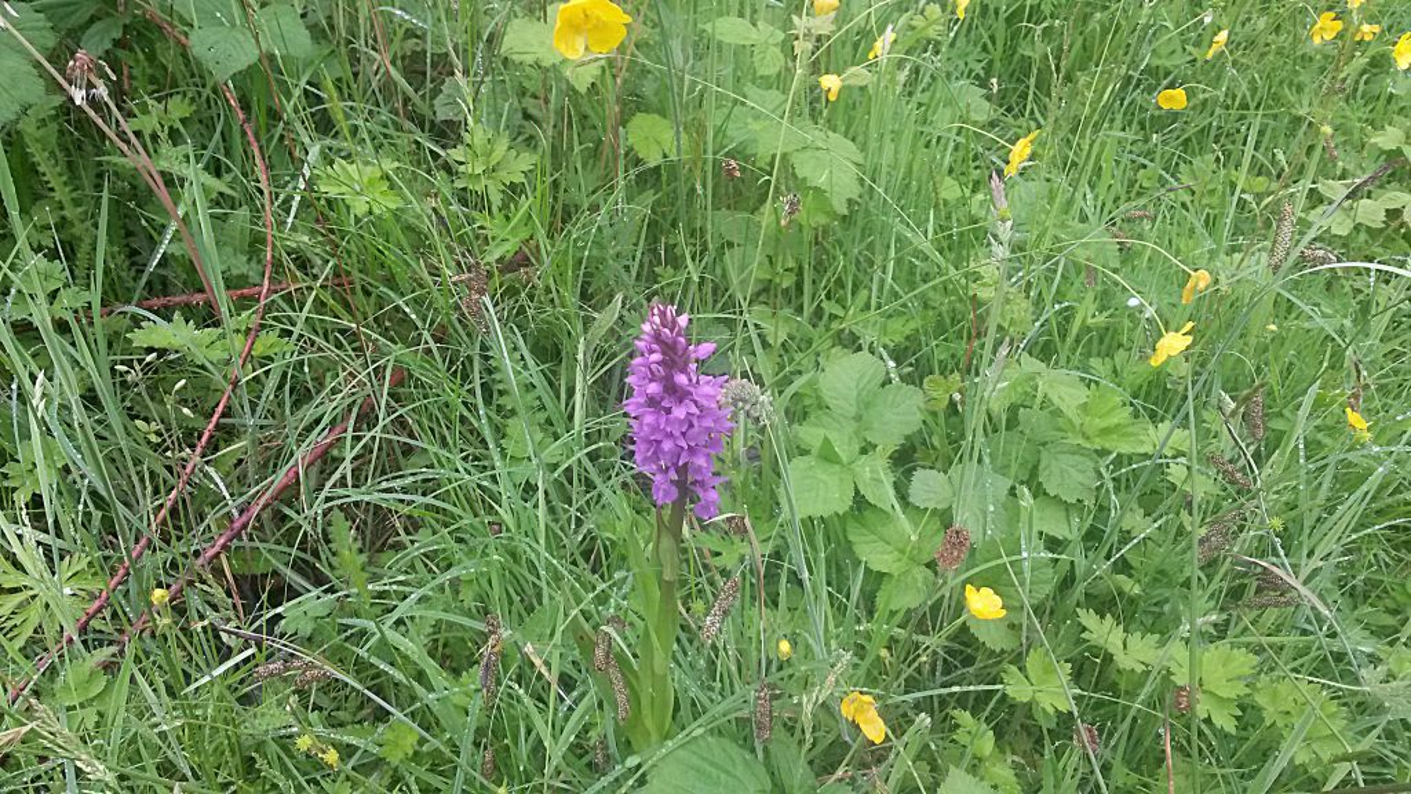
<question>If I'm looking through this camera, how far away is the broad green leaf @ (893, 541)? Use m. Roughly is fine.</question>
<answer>Maybe 0.51 m.</answer>
